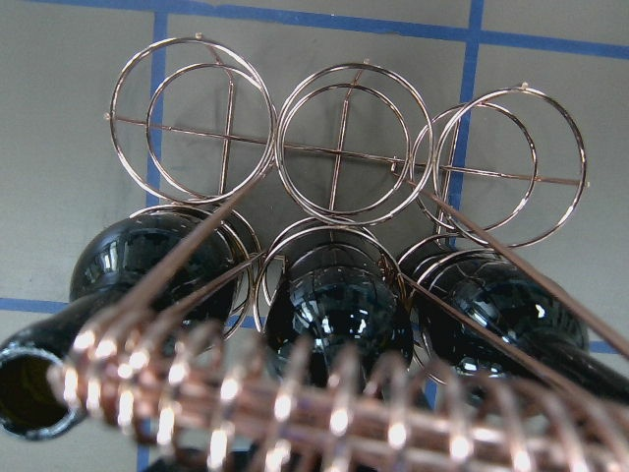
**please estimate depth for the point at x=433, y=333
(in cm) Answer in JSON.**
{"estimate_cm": 23.9}

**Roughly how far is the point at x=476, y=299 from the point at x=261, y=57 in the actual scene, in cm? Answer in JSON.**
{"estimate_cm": 23.9}

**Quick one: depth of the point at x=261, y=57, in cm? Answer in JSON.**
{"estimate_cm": 34.5}

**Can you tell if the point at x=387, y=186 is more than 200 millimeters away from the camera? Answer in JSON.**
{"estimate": true}

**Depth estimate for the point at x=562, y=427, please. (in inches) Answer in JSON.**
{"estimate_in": 4.2}

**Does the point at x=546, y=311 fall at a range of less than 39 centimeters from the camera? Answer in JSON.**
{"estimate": true}

